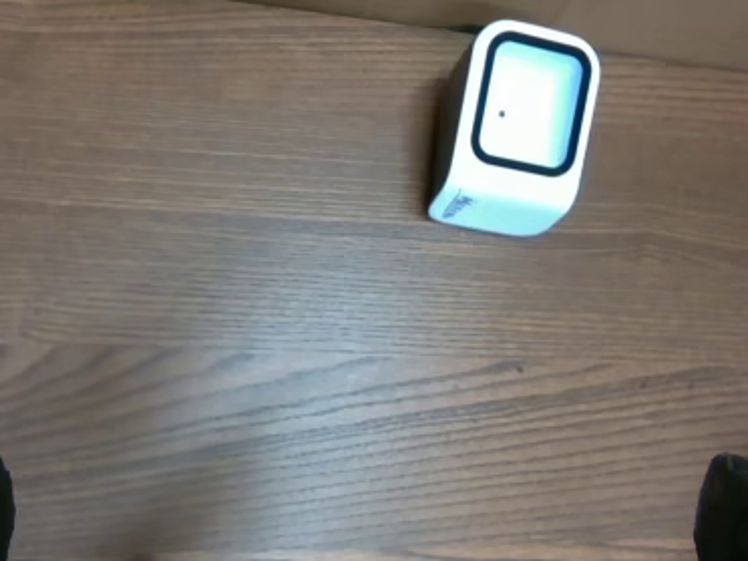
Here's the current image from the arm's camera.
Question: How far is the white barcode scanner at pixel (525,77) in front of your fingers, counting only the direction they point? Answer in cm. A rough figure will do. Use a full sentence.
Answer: Moving straight along its axis, the tool tip reaches the level of the white barcode scanner after 35 centimetres.

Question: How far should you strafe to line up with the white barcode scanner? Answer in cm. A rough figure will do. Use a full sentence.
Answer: Taken left-right from the claw, the white barcode scanner is located 11 centimetres right.

